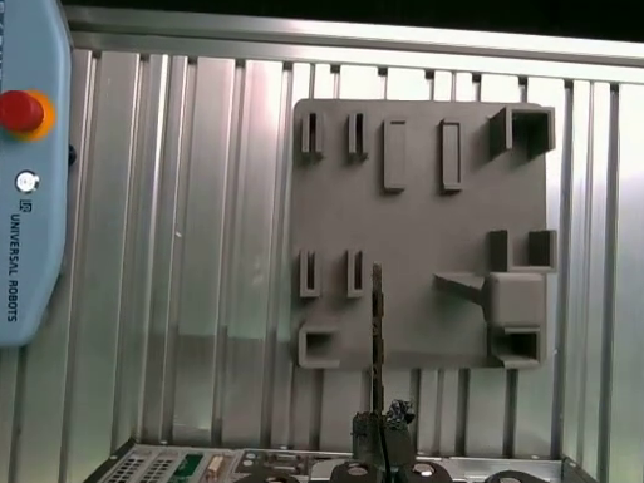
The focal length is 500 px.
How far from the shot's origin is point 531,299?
0.852ft

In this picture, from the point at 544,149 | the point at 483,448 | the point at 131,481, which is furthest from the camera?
the point at 483,448

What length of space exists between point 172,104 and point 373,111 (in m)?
0.164

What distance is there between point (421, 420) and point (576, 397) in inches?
5.14

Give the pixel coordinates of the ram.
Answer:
[377,326]

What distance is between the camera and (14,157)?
37.4 centimetres

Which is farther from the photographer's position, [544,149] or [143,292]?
[143,292]

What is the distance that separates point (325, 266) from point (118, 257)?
0.168 meters

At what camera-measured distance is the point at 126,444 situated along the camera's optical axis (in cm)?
38.8

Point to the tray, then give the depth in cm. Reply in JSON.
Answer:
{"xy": [424, 171], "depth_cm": 39.8}

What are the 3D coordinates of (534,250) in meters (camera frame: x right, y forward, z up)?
(0.167, 0.383, -0.007)

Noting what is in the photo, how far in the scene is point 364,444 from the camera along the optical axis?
0.150m

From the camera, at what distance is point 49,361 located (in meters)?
0.410

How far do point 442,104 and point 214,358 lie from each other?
27.7 cm

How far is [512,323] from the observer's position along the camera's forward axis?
25.9cm

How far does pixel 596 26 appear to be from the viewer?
1151 mm

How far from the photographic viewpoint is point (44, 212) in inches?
14.68

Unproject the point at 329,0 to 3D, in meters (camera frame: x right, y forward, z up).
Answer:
(0.018, 1.160, 0.572)

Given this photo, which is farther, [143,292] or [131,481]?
[143,292]
